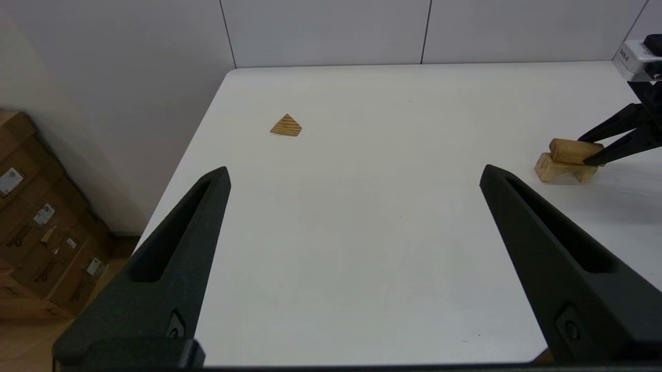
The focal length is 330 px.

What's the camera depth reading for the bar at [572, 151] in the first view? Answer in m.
0.416
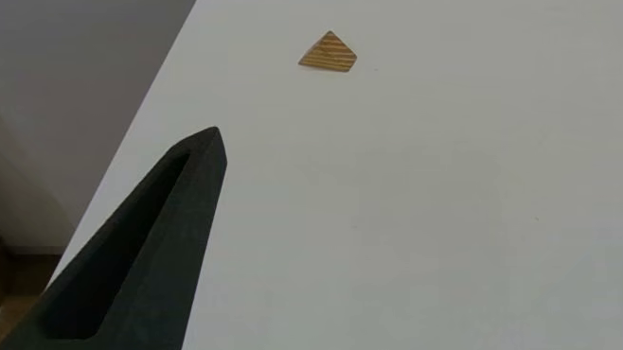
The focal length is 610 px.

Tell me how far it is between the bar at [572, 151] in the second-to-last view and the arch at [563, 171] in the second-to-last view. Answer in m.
0.029
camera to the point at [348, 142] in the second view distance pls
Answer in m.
0.477
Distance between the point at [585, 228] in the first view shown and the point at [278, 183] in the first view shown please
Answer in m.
0.387
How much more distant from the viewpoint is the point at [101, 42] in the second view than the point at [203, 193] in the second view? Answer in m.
0.785
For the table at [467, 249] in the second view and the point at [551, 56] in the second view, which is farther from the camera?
point at [551, 56] in the second view
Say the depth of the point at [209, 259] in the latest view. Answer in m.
0.413
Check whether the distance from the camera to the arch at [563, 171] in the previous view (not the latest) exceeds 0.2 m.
yes
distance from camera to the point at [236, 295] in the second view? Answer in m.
0.391
